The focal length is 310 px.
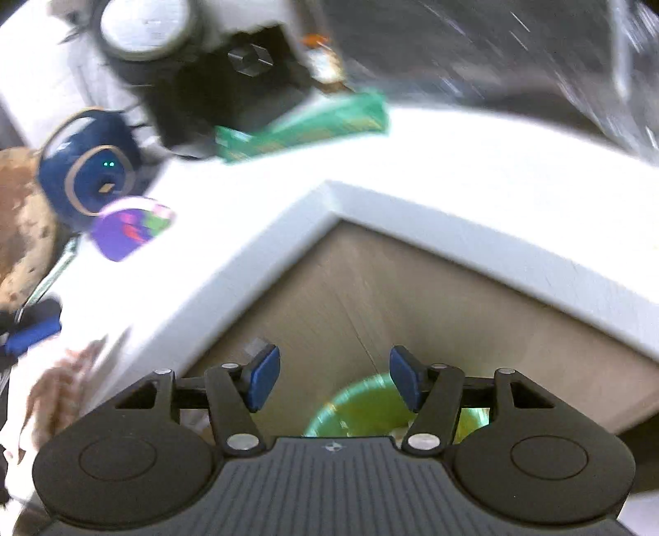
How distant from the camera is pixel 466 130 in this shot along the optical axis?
247 millimetres

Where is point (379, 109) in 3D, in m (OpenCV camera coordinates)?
(0.047, -0.179, 0.283)

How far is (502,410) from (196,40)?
806 mm

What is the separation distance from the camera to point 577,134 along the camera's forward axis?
0.641 ft

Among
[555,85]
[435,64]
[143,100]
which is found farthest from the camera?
[143,100]

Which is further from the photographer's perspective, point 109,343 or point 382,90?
point 382,90

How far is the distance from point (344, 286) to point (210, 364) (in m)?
0.186

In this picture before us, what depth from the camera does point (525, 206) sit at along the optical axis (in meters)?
0.167

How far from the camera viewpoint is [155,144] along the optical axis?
58.3 centimetres

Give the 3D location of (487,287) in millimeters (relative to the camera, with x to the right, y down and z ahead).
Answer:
(139, 6, 258)

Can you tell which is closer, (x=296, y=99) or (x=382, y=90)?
(x=382, y=90)

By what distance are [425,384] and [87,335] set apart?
0.325 m

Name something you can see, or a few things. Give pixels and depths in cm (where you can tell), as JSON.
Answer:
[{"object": "green-lined bin", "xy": [363, 407]}, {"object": "purple wrapper", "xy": [129, 229], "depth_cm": 30.8}, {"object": "countertop", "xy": [453, 164], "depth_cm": 21.7}]

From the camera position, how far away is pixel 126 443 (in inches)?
1.84

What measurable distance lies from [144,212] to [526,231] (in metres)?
0.374

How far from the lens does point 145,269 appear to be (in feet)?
0.903

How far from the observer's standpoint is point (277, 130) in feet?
1.081

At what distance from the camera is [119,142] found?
392mm
